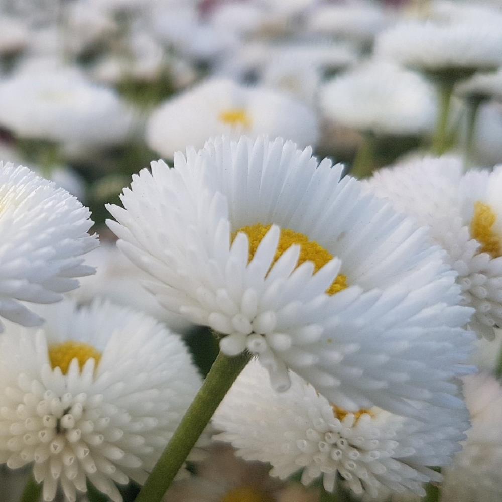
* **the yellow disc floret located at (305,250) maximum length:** 0.5 in
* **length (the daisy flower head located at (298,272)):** 1.6 in
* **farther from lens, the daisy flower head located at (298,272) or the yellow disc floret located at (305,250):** the yellow disc floret
